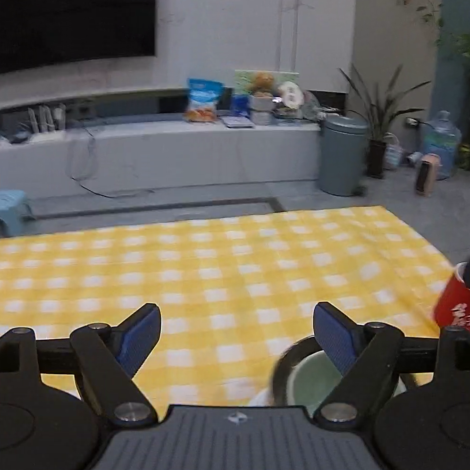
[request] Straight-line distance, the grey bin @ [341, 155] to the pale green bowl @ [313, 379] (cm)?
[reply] 169.4 cm
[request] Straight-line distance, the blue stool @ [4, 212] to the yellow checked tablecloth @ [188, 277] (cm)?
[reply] 123.4 cm
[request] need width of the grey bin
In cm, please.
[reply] 25.2 cm
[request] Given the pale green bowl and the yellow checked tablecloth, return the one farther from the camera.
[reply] The yellow checked tablecloth
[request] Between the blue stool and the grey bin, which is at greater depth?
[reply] The grey bin
